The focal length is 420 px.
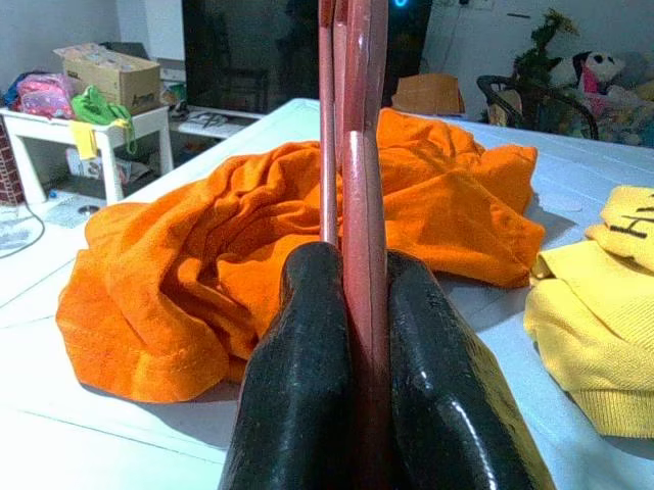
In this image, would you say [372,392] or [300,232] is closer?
[372,392]

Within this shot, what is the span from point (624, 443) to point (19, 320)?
0.284m

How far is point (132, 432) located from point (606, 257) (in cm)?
24.2

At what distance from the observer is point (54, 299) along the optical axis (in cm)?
21.5

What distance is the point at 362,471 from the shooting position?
0.199 feet

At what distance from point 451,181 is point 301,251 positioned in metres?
0.205

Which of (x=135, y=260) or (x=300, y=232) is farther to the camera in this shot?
(x=300, y=232)

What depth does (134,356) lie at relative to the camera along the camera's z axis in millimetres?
172

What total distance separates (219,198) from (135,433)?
109mm

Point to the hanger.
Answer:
[353,195]

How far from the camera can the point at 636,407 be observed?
17.9 cm

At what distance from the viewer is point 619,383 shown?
0.182 meters

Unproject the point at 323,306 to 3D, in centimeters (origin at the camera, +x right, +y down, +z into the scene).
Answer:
(-0.1, 1.0, 6.5)

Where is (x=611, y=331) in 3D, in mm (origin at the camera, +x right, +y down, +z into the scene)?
(135, 43, 200)

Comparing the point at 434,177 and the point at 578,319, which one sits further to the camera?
the point at 434,177

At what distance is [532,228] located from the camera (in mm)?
292

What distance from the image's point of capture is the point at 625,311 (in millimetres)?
201

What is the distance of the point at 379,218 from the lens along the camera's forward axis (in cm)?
7.7
